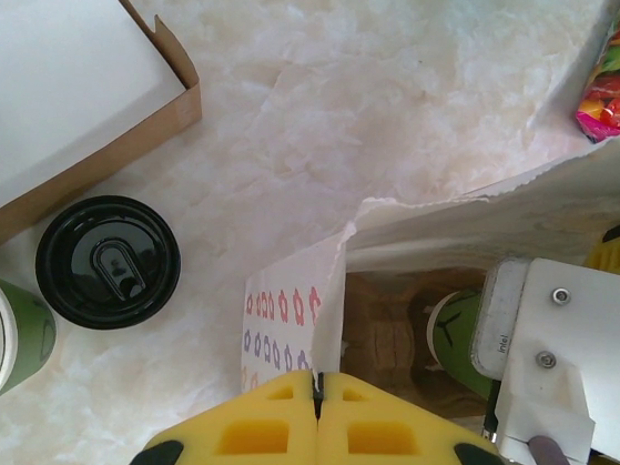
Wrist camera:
- What is the distance between pixel column 41, row 88 and the flat brown box located at column 68, row 89, measured point to point, in meters? A rough figure will do.
= 0.02
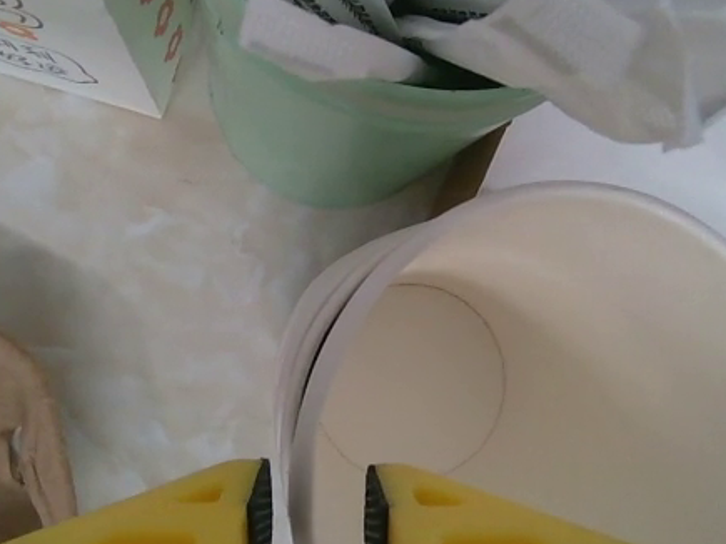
- What is the distance between pixel column 126, row 257 and pixel column 589, row 357, measured point to point, in meters? A rough figure will do.
= 0.18
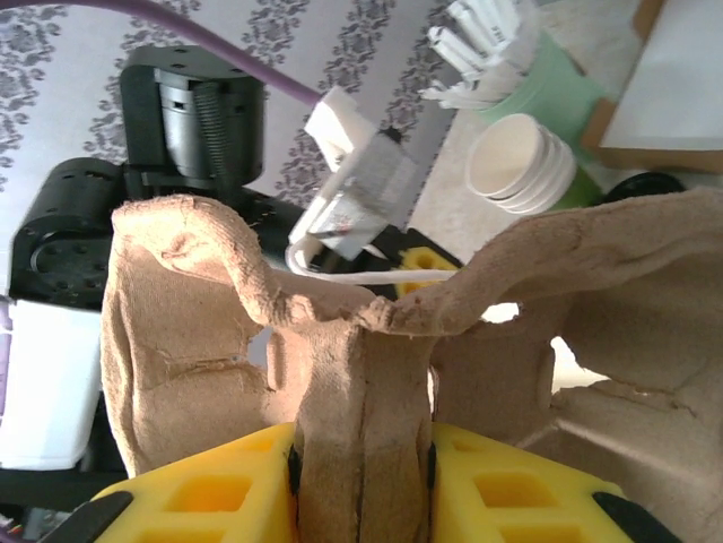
- What is the distance between pixel column 235, row 78 and the board located at column 678, row 79, measured point to point, in meters? A rough figure will do.
= 0.47
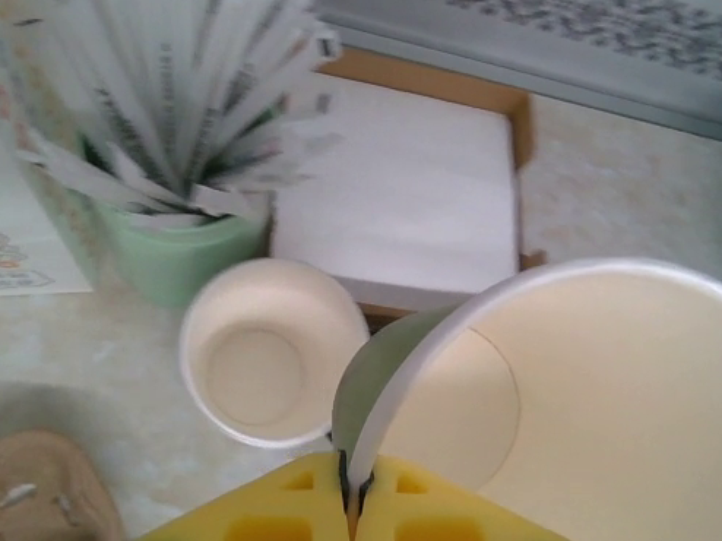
- What is the distance between the lidless paper cup located at column 623, row 420 and pixel column 352, row 449, measured point to point, in meters? A rough figure will do.
= 0.08
